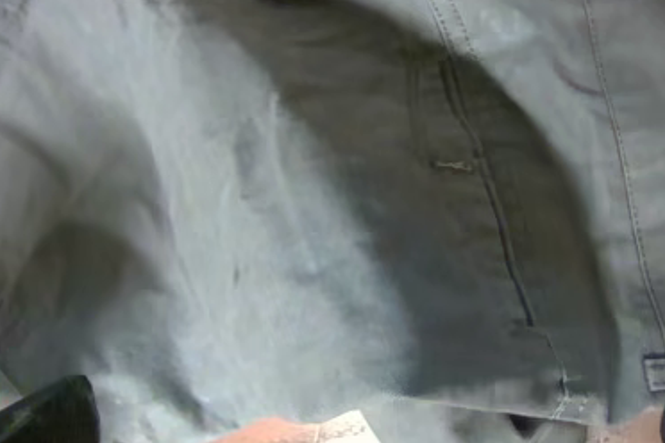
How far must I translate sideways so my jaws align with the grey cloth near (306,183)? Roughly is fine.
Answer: Estimate: 2 cm left.
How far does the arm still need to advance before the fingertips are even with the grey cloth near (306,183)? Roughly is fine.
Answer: Something like 10 cm.
